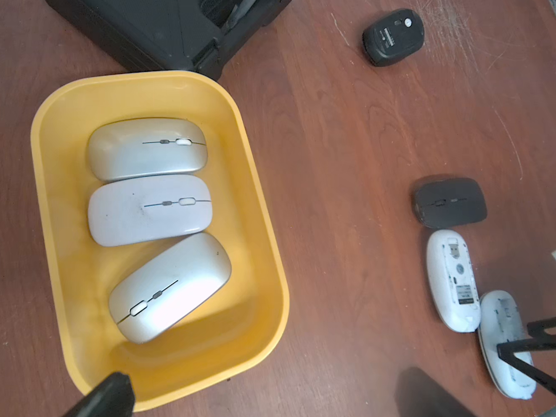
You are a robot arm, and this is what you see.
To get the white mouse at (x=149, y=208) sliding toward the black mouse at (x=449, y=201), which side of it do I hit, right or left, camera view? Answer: left
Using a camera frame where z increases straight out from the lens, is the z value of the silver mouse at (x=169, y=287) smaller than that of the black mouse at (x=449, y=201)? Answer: yes
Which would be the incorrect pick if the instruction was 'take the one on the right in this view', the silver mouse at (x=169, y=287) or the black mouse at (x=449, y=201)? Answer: the silver mouse
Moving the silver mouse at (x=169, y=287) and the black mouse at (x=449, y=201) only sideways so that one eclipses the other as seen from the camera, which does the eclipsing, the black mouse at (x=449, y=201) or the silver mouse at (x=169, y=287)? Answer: the silver mouse
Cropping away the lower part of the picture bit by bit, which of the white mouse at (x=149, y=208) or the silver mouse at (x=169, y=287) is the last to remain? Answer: the white mouse
